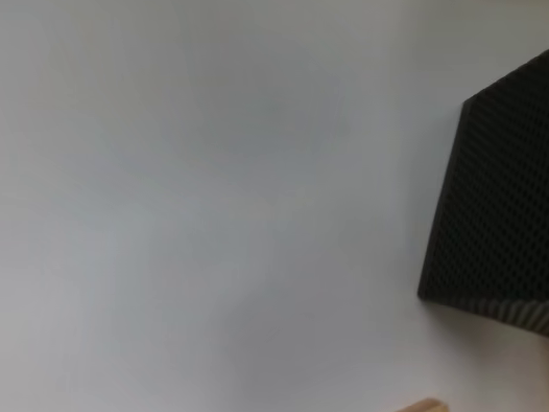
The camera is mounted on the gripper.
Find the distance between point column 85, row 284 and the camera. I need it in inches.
The depth is 7.4 in.
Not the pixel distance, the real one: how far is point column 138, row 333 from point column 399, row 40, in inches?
My estimate is 5.2 in.
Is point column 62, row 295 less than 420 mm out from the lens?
yes
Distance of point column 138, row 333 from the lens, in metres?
Roughly 0.189 m from the viewpoint.
